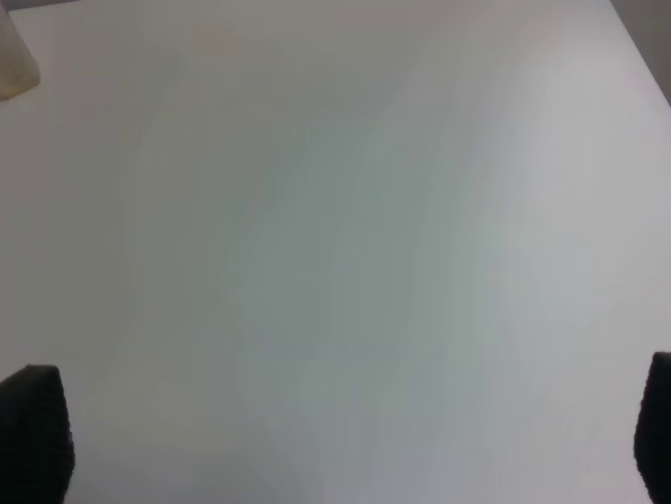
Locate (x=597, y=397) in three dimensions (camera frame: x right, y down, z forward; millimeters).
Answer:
(126, 70, 328)

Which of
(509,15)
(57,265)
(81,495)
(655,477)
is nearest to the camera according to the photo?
(655,477)

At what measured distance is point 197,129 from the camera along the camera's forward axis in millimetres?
474

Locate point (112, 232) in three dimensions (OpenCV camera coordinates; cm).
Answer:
(-13.7, -1.2, 41.8)

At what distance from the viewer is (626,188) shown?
0.409 meters

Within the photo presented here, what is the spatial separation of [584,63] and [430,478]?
32.3 cm

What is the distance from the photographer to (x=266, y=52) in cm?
52.5

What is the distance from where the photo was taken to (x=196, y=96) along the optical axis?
0.497 meters

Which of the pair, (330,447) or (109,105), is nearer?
(330,447)

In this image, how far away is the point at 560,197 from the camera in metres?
0.409

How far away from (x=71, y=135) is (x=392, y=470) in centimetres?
32.3

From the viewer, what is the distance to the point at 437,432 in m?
0.322

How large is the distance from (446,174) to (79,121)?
10.37 inches

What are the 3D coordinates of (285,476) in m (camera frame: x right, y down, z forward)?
(-0.023, 0.104, 0.314)

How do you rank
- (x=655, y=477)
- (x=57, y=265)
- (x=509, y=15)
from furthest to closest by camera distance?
(x=509, y=15) > (x=57, y=265) > (x=655, y=477)

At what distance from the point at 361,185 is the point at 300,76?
123 millimetres

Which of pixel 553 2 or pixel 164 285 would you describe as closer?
pixel 164 285

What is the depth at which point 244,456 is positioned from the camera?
0.322 metres

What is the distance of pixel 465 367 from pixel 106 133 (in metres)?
0.298

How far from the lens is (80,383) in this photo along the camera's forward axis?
35.3 centimetres

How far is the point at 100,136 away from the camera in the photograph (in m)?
0.475

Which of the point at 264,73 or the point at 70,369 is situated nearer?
the point at 70,369

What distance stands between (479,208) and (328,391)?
14.9 centimetres
